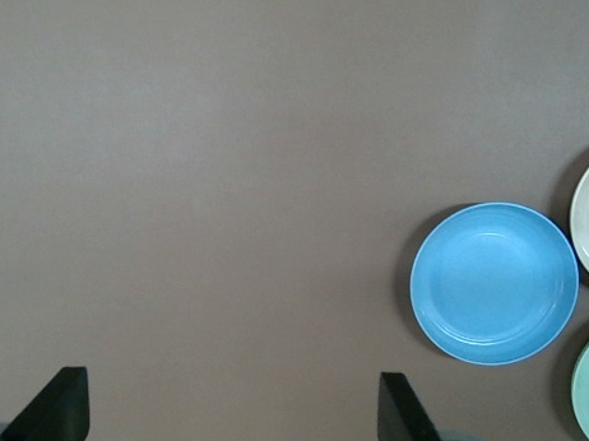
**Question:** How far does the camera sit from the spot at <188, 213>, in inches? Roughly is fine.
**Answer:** 24 in

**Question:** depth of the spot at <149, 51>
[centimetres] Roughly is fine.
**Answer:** 58 cm

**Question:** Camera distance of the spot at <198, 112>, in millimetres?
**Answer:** 593 mm

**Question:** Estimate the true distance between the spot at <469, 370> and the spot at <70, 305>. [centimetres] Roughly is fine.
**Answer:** 51 cm

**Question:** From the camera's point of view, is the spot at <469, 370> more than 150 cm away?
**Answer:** no

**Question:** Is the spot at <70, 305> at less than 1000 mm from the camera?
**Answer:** yes

